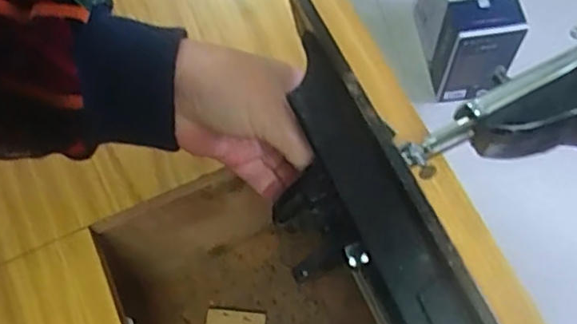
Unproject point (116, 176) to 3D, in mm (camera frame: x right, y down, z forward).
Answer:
(-129, 11, 451)

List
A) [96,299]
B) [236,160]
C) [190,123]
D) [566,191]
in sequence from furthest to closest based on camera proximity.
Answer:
1. [566,191]
2. [96,299]
3. [236,160]
4. [190,123]

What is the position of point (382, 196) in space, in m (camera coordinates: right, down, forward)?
(0.040, 0.015, 0.256)

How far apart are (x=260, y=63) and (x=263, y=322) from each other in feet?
1.12

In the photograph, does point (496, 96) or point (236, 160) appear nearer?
point (496, 96)

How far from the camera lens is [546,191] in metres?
1.11

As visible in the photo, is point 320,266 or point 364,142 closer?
point 364,142

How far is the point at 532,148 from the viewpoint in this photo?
342 millimetres

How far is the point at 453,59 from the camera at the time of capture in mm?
1108

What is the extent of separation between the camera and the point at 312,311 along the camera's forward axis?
61.4 cm

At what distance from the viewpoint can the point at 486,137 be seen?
0.33 meters

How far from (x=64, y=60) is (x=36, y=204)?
0.640ft

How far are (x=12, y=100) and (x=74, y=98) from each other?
30 millimetres

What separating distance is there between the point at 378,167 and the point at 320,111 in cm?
4.4

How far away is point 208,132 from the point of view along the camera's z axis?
335 mm

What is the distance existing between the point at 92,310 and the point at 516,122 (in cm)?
29.9

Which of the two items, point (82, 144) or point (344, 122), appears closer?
point (344, 122)

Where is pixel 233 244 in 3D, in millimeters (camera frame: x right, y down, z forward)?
(-56, 85, 614)

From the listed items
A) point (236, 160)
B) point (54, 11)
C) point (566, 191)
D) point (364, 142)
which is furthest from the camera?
point (566, 191)

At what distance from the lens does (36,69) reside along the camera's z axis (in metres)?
0.29

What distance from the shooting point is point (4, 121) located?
297 millimetres

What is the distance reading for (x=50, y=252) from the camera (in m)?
0.43

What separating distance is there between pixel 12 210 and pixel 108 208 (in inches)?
2.80
